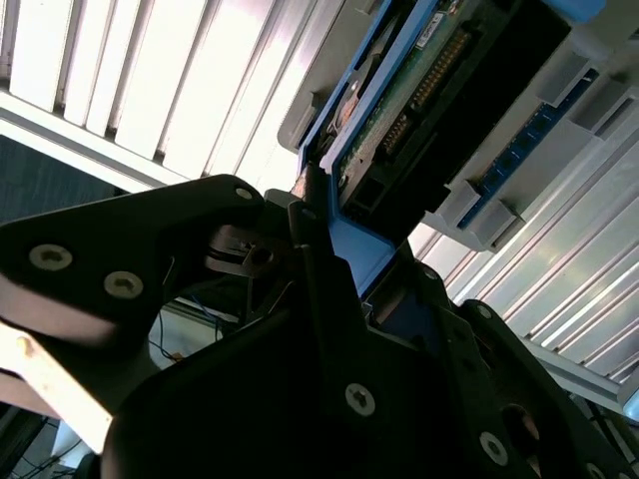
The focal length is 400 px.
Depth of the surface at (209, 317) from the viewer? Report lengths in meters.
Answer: The depth is 1.258 m.
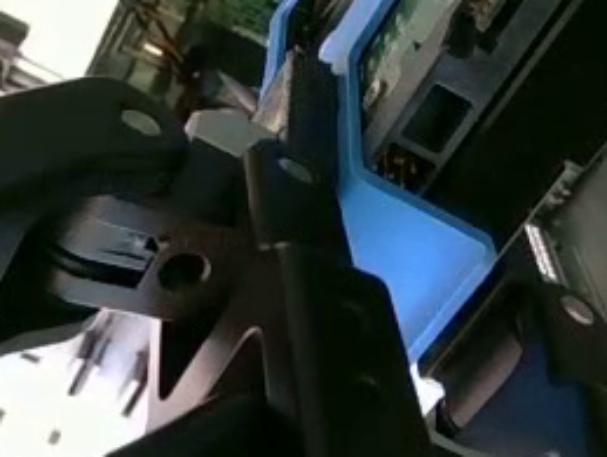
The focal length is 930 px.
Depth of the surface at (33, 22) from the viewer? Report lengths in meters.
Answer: The depth is 0.317 m.
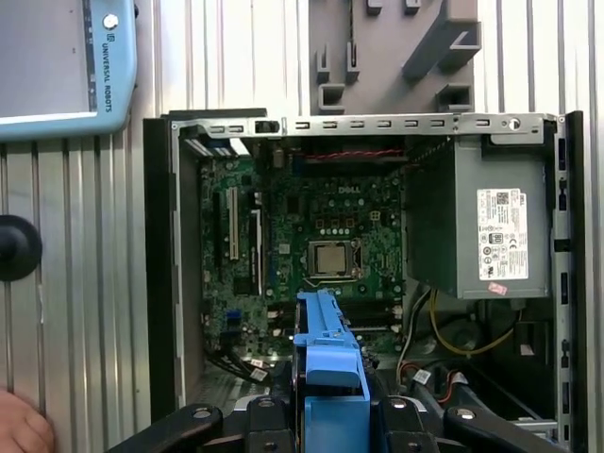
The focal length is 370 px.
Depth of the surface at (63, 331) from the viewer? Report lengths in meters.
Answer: The depth is 0.471 m.
